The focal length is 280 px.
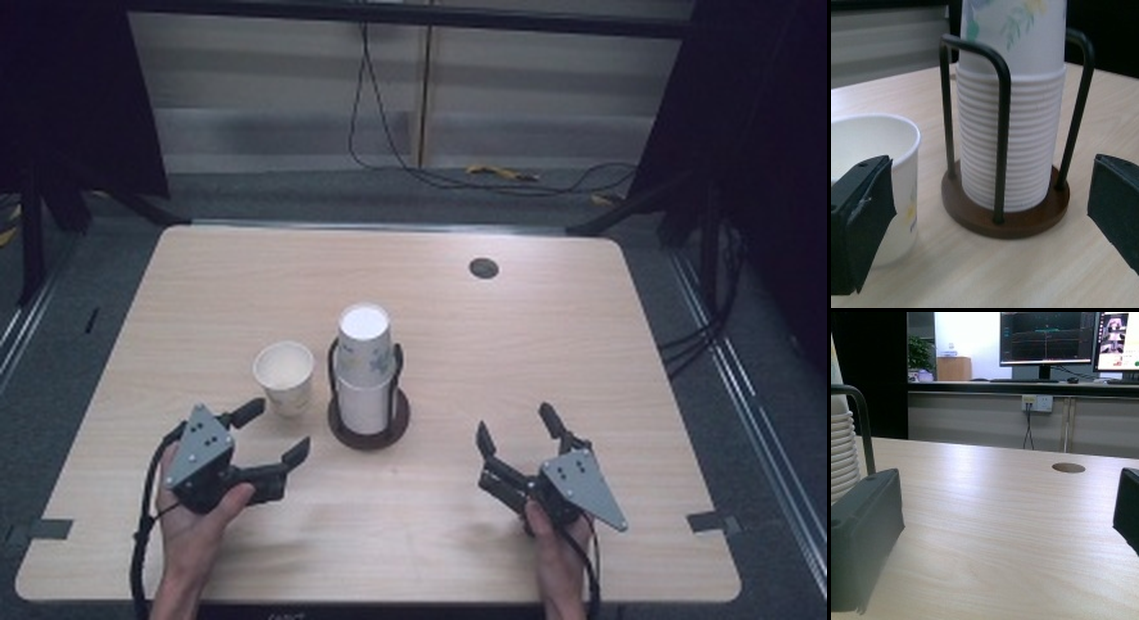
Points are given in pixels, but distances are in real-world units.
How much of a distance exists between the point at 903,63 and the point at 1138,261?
5.830ft

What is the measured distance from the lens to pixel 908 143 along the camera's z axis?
178 millimetres

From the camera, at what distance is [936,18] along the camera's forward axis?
1712 millimetres

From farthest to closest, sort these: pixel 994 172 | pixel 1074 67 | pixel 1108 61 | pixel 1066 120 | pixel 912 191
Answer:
pixel 1108 61 > pixel 1074 67 > pixel 1066 120 > pixel 994 172 > pixel 912 191

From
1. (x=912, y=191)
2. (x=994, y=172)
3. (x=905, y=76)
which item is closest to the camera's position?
(x=912, y=191)

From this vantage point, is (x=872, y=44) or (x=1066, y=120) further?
(x=872, y=44)

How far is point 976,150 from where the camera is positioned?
19.2 cm

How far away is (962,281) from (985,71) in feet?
0.423

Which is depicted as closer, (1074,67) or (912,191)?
(912,191)

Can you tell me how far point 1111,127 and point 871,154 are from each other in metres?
0.296

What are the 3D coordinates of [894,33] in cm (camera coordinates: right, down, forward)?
(-52.0, -68.8, 155.8)

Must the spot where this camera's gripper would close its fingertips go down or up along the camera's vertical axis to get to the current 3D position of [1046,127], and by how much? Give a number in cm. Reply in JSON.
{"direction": "up", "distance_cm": 2.5}

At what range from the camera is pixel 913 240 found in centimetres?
19.1

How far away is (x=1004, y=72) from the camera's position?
144mm

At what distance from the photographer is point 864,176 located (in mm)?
80

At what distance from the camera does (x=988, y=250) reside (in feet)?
0.634

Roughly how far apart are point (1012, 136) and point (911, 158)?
2.56 inches

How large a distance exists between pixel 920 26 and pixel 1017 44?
1.713m

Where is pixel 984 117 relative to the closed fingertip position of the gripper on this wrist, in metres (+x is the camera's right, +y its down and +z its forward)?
(-0.002, -0.030, 0.061)

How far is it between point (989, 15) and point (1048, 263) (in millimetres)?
156

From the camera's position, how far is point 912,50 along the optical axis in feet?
5.505

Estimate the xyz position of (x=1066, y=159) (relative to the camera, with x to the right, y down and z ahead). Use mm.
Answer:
(62, 4, 217)

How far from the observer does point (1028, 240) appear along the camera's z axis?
0.203 m

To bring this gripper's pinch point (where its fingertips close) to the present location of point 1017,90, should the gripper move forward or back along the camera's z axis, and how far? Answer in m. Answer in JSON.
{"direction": "forward", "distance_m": 0.047}

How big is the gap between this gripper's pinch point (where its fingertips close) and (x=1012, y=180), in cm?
8.3

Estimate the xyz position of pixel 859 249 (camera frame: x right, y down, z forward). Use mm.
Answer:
(-33, 25, 71)
